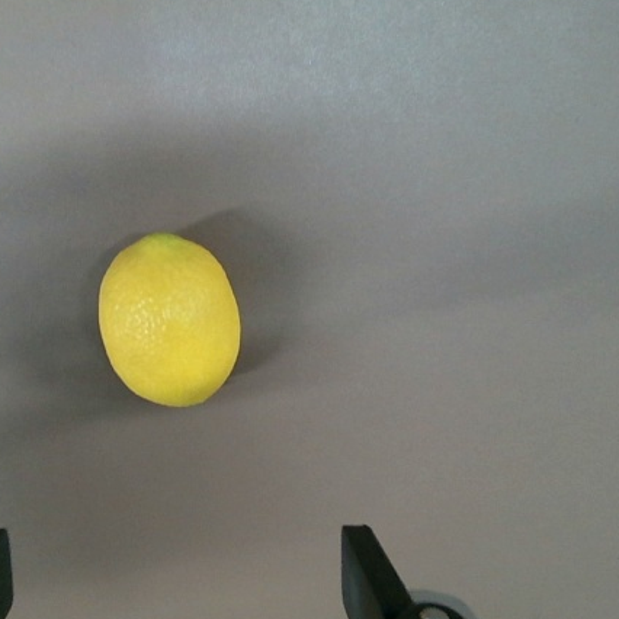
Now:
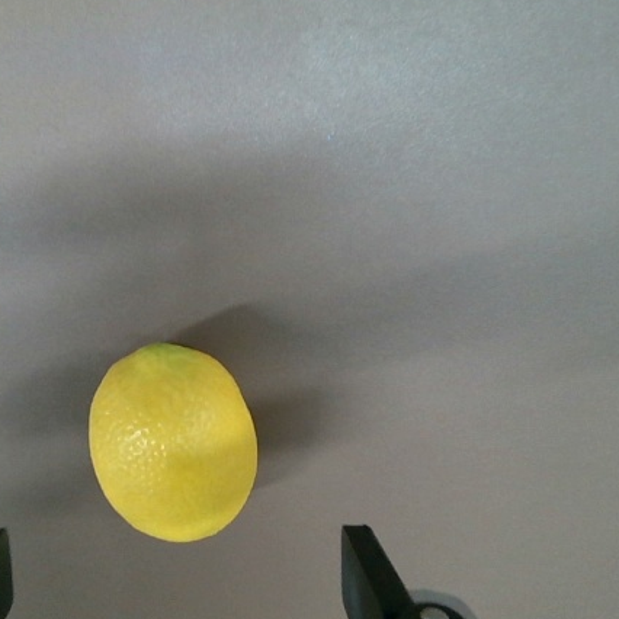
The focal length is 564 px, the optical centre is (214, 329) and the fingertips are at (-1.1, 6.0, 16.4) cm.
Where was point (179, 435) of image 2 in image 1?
[178, 305]
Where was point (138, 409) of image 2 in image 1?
[144, 282]
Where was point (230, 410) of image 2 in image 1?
[219, 289]
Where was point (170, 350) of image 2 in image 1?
[171, 238]
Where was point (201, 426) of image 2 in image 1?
[195, 299]
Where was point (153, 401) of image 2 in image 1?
[156, 276]
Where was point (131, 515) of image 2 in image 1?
[133, 378]
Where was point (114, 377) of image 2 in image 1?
[121, 259]
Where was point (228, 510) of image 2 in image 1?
[216, 376]
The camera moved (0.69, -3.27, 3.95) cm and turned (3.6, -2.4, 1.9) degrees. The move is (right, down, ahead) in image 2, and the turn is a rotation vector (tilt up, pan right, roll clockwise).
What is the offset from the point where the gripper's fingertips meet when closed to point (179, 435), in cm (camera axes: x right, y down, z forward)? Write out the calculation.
Match in image 1: (178, 305)
Lens distortion: small
With the camera's turn undone = (178, 305) rotated by (-3.6, 2.4, -1.9) degrees = (202, 341)
Shift in y = 341 - 435 = -94 px
Pixels from centre = 341 - 329 = 12 px
Depth = (focal length * move down - pixels from centre * move ahead) / shift = (564 * (-3.27) - 12 * 3.95) / (-94) = (-1844.28 - 47.4) / (-94) = -1891.68 / (-94) = 20.1 cm
Right of the camera = (x - centre x) * depth / focal length = (179 - 214) * 20.1 / 564 = -1.2 cm
Down from the camera = (y - centre y) * depth / focal length = (435 - 329) * 20.1 / 564 = 3.8 cm
From the fingertips = (right, down, depth) - fingertips = (-1.2, 3.8, 20.1) - (-1.1, 6.0, 16.4) = (-0.1, -2.2, 3.7) cm
Between the fingers? no
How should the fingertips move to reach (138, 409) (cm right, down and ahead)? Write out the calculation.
Match in image 1: (144, 282)
Lens distortion: small
With the camera's turn undone = (144, 282) rotated by (-3.6, 2.4, -1.9) degrees = (167, 320)
Shift in y = 320 - 409 = -89 px
Pixels from centre = 320 - 329 = -9 px
Depth = (focal length * move down - pixels from centre * move ahead) / shift = (564 * (-3.27) - (-9) * 3.95) / (-89) = (-1844.28 - (-35.55)) / (-89) = -1808.73 / (-89) = 20.3 cm
Right of the camera = (x - centre x) * depth / focal length = (138 - 214) * 20.3 / 564 = -2.7 cm
Down from the camera = (y - centre y) * depth / focal length = (409 - 329) * 20.3 / 564 = 2.9 cm
From the fingertips = (right, down, depth) - fingertips = (-2.7, 2.9, 20.3) - (-1.1, 6.0, 16.4) = (-1.6, -3.1, 3.9) cm
Between the fingers? no
